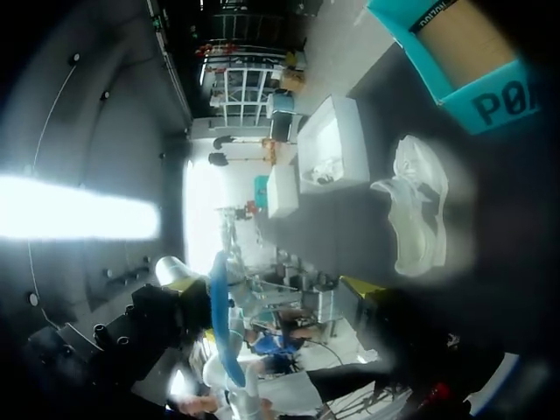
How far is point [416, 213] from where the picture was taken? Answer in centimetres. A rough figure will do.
25 cm
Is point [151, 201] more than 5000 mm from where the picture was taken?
Nope
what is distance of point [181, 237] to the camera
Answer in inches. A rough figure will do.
162 in
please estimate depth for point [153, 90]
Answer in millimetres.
2470 mm
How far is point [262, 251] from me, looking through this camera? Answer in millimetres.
4228 mm
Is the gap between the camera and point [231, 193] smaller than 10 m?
Yep
